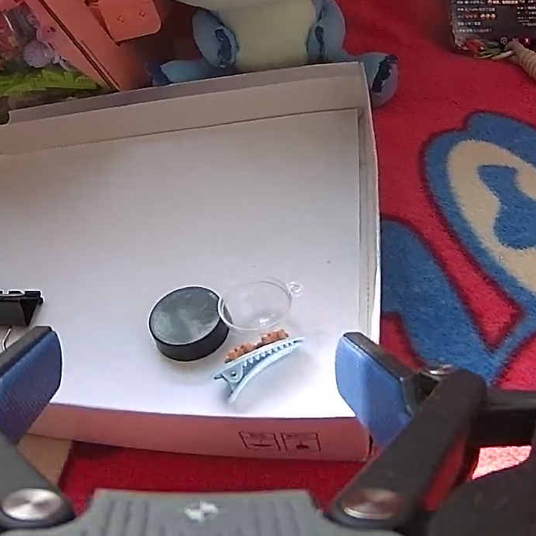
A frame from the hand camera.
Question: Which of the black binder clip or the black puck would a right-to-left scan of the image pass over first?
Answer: The black puck.

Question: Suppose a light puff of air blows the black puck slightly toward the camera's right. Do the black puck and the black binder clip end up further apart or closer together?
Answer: Further apart.

